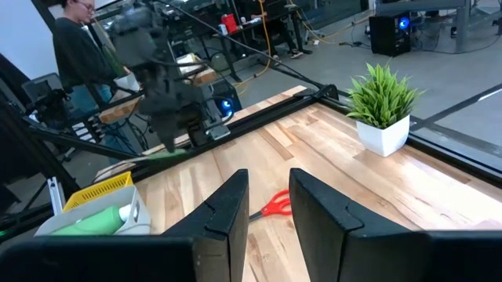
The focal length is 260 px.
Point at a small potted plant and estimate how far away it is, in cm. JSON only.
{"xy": [382, 95], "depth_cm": 43.4}
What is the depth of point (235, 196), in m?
0.08
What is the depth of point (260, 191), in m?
0.52
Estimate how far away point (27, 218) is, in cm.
67.2
